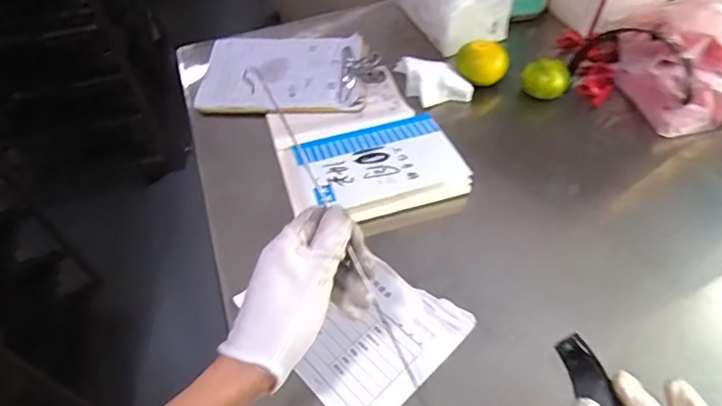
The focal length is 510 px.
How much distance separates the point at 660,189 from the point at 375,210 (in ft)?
1.590

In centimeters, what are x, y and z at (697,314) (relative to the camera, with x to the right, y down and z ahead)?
(48.1, 16.0, 73.3)

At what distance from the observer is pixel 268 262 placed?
0.333 metres

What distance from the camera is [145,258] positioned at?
4.933 ft

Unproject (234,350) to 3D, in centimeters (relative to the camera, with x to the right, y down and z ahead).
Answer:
(-7.9, 9.2, 31.7)

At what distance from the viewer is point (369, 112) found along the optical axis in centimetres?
63.4

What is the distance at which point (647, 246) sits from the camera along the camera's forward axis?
77.1 centimetres

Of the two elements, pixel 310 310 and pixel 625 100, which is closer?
pixel 310 310

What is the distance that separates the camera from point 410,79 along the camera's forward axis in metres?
0.629

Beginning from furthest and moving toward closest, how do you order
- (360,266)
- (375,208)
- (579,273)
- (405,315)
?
(579,273), (375,208), (405,315), (360,266)

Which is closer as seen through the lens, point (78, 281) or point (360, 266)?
point (360, 266)

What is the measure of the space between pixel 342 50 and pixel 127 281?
1090mm

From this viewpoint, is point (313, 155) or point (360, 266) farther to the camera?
point (313, 155)

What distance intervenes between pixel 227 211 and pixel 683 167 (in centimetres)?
64.4

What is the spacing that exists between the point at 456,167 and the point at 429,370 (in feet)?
0.706

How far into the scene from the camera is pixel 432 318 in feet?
1.526

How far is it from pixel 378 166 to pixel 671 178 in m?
0.478

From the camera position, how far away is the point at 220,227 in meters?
0.526

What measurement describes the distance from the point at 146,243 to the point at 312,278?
1.342m

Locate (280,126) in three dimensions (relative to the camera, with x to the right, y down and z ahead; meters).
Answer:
(-0.100, -0.094, 0.631)

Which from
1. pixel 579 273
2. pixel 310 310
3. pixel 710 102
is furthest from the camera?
pixel 579 273

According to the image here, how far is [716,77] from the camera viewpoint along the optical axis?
2.025ft

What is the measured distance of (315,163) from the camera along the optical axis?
0.564 metres
